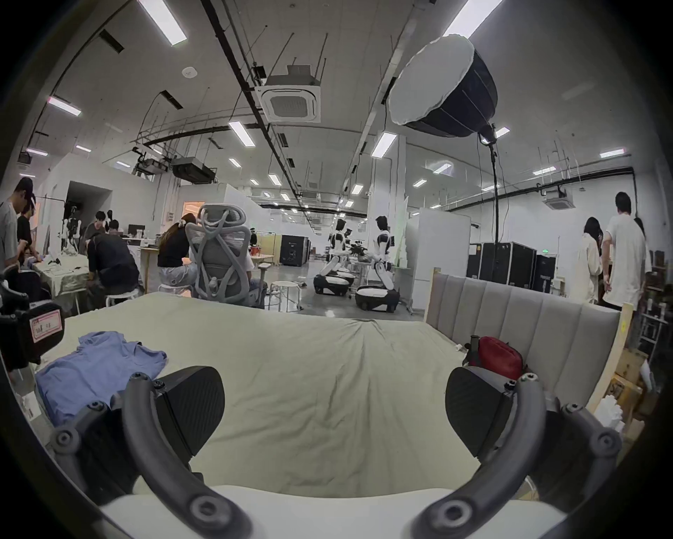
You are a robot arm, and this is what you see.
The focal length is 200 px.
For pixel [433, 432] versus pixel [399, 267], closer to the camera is pixel [433, 432].
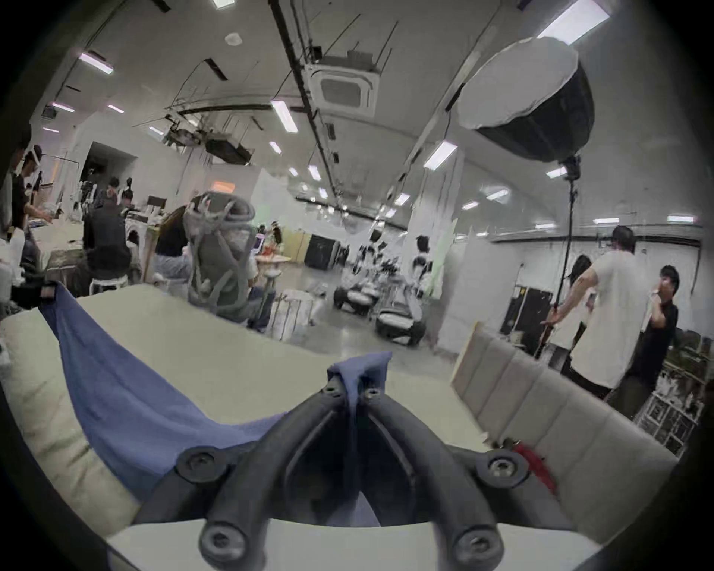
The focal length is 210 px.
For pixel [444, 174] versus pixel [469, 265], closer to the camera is pixel [469, 265].
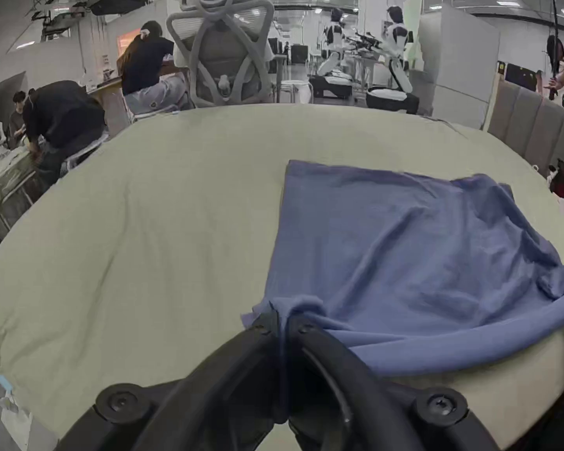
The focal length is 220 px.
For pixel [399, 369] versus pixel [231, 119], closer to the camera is pixel [399, 369].
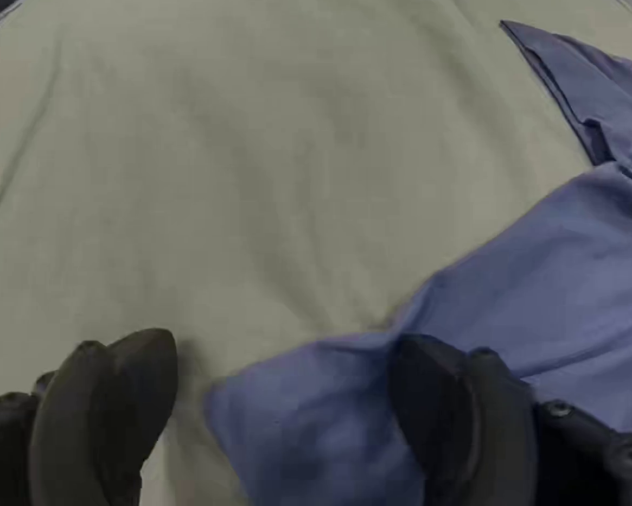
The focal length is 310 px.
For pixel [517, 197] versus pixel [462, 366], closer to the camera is pixel [462, 366].
